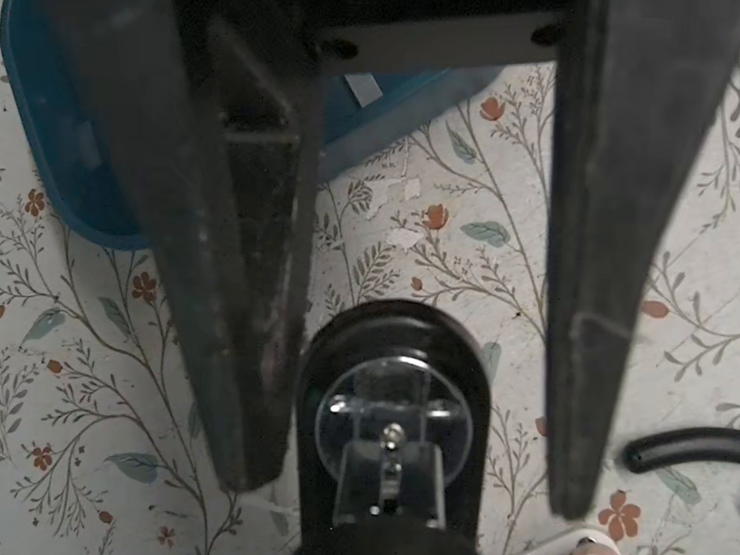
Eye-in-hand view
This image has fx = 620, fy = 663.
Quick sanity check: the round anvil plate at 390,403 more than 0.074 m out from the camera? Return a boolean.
true
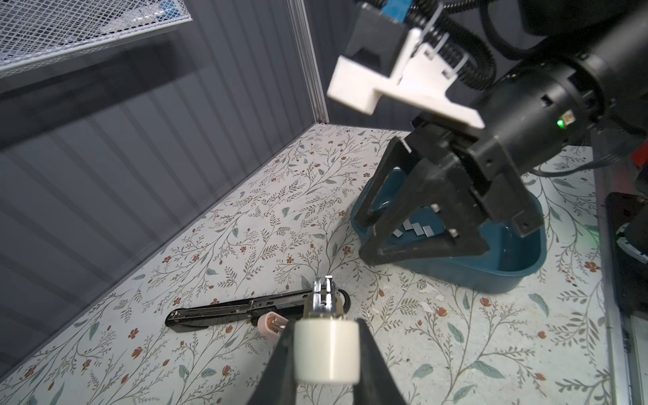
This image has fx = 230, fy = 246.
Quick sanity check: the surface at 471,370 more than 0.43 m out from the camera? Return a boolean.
false
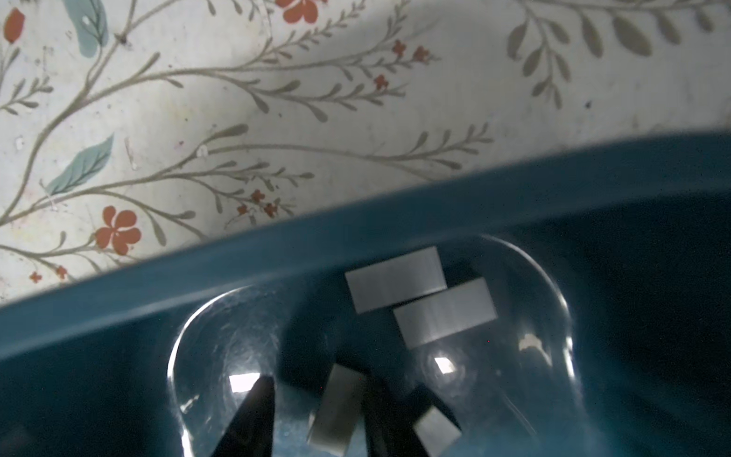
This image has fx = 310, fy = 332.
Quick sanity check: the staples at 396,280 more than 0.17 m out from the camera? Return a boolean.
false
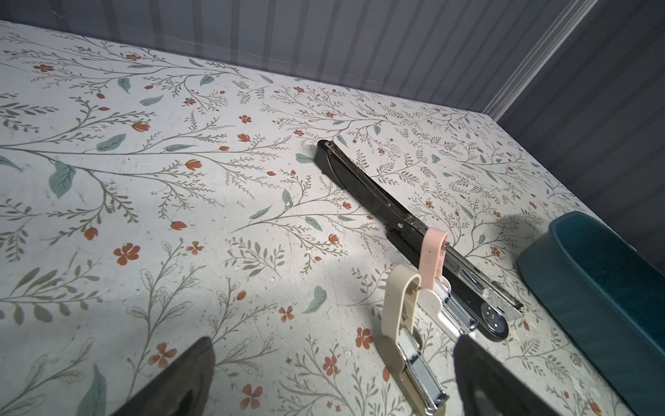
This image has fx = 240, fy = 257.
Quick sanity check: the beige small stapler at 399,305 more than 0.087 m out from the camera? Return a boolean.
true
